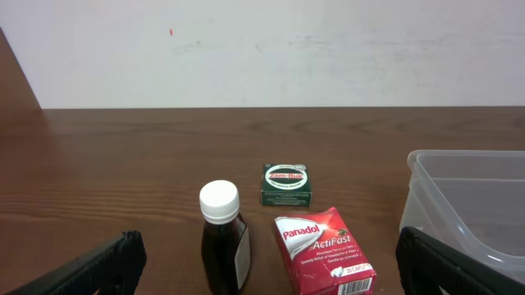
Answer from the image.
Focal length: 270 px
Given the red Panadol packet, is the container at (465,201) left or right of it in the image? Right
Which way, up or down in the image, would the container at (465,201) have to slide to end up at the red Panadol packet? Down
